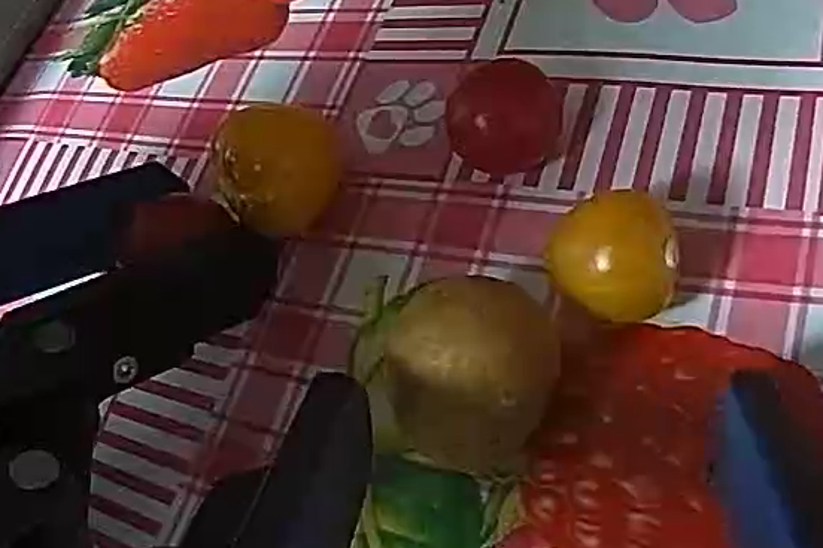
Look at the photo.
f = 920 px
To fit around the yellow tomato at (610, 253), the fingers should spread 0.8 inches.
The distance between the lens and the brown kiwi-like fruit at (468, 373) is 4.8 inches.
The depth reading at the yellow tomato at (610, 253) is 5.1 inches.
